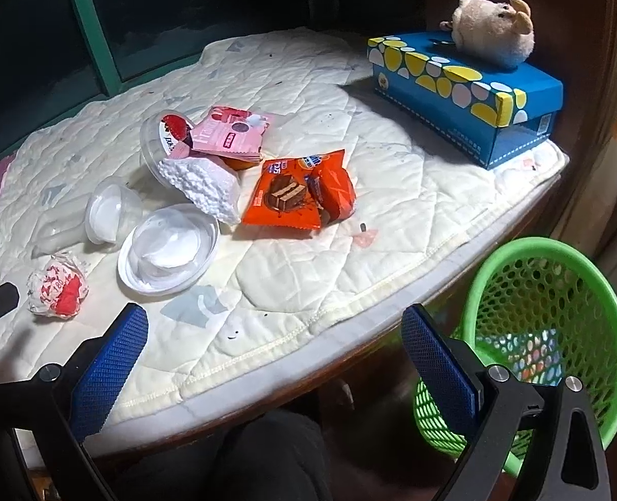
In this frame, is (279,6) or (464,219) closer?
(464,219)

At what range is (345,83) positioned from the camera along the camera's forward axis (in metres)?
0.435

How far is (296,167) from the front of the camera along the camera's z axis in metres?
0.287

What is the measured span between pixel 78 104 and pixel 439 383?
0.868 meters

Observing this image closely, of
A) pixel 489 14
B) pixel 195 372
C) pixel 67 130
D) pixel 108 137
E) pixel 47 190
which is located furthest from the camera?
pixel 67 130

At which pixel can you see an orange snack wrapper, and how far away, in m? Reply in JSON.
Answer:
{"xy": [297, 194], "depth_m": 0.269}

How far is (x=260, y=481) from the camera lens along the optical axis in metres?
0.225

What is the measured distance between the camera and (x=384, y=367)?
0.363m

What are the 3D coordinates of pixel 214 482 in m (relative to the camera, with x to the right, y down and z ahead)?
(-0.080, 0.225, 0.227)

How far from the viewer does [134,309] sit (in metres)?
0.099

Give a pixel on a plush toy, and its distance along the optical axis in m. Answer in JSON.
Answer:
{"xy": [496, 28], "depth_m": 0.213}

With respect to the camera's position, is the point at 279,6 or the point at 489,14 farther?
the point at 279,6

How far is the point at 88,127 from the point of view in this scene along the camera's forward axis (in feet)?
1.538

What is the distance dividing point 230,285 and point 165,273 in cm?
5.3

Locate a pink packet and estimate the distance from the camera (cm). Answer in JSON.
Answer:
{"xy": [231, 134], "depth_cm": 26.2}

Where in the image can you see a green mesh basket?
(546,326)

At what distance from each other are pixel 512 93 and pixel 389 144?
0.150 meters

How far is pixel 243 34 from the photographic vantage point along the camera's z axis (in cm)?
66.7

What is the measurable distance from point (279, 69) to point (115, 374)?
1.857 ft

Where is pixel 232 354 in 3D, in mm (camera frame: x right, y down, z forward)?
(-49, 70, 195)

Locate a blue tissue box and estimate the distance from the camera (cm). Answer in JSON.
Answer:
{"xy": [464, 98], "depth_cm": 25.1}

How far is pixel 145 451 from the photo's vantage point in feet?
0.546
